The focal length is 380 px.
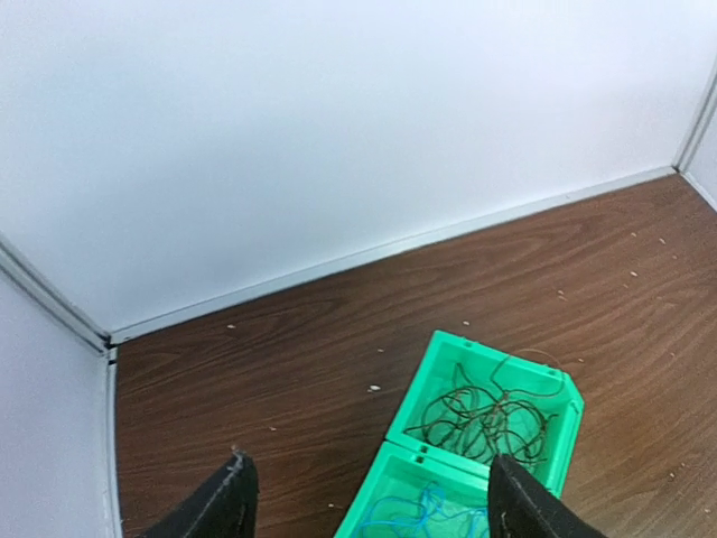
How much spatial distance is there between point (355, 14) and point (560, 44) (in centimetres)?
26.4

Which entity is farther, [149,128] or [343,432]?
[343,432]

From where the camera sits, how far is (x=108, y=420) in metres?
0.42

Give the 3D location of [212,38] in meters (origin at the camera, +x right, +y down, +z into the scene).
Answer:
(-0.140, -0.218, 0.273)

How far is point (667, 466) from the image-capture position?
0.31 meters

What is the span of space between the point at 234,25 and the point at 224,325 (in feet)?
1.23

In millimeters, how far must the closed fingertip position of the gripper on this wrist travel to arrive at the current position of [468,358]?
288

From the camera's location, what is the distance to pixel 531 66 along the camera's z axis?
1.260 ft

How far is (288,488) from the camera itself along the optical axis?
1.183ft

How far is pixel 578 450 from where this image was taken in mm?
345

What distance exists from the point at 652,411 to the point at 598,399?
80mm

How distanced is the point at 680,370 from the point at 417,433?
0.36 metres

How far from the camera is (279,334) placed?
1.563ft

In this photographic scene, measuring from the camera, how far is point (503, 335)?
0.44 metres

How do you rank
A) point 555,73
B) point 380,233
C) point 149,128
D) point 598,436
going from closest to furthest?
point 149,128 < point 598,436 < point 555,73 < point 380,233

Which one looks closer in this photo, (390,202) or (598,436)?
(598,436)

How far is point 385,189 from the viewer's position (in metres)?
0.48

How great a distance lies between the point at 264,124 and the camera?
35.9 cm

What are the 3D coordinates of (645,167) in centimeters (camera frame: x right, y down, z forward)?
(56.7, -23.0, 60.3)

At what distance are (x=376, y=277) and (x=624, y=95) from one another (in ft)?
1.60

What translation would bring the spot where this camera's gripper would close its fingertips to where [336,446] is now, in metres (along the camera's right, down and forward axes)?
(-0.035, 0.129, 0.292)

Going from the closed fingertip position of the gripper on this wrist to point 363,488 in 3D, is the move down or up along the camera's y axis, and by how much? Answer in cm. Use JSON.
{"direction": "down", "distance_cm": 12.2}

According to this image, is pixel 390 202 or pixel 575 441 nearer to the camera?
pixel 575 441

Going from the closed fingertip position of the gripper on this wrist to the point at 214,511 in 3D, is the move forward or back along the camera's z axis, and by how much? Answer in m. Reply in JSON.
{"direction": "back", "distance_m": 0.026}

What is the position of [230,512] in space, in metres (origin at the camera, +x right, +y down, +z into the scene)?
(-0.033, 0.056, 0.075)

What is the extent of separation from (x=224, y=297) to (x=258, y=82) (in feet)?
1.03

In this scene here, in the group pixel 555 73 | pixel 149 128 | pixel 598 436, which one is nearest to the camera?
pixel 149 128
